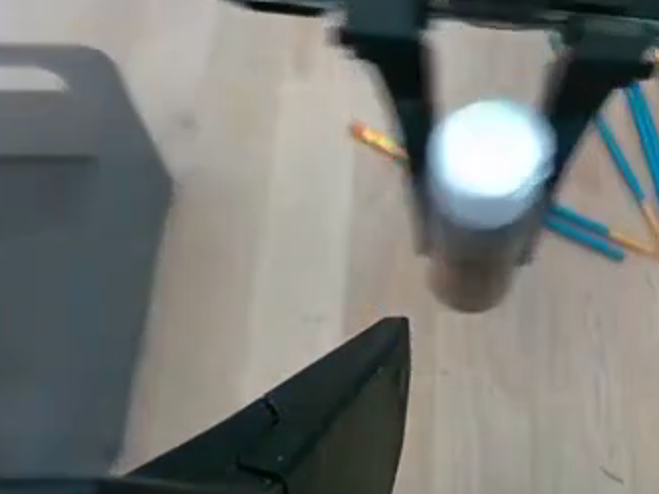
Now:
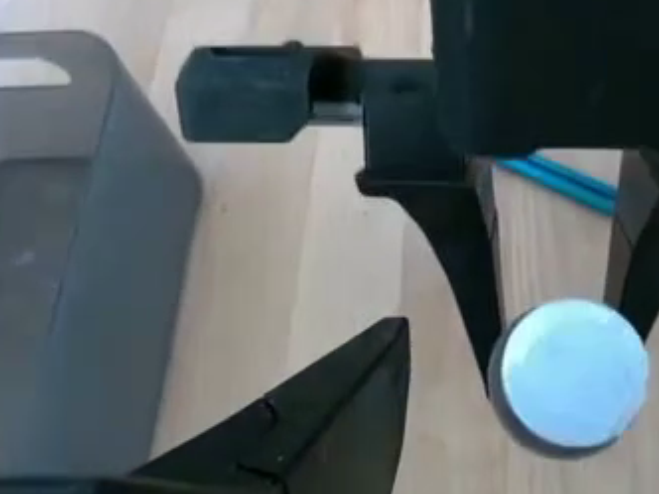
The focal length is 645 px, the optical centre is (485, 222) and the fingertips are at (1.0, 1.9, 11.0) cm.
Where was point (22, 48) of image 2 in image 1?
[21, 57]
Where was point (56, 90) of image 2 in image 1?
[50, 95]
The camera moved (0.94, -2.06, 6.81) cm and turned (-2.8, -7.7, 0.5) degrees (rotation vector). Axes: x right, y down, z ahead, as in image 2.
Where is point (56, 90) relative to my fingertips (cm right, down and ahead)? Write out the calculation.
Match in image 1: (50, 95)
Lens distortion: small
Corrected for the turn = (50, 95) rotated by (2.8, 7.7, -0.5) degrees = (162, 76)
Parallax in x = 162 − 56 = 106 px
Pixels from centre = 162 − 485 = -323 px
Depth = (focal length × move right − pixels from centre × move ahead) ÷ parallax = (645 × 0.94 − (-323) × 6.81) ÷ 106 = (606.3 − (-2199.63)) ÷ 106 = 2805.93 ÷ 106 = 26.5 cm
Right of the camera ≈ -17.9 cm
Down from the camera ≈ -5.5 cm
Offset = (right, down, depth) − fingertips = (-17.9, -5.5, 26.5) − (1.0, 1.9, 11.0) = (-18.9, -7.4, 15.5) cm
If I closed now, would that point be between the fingertips? no
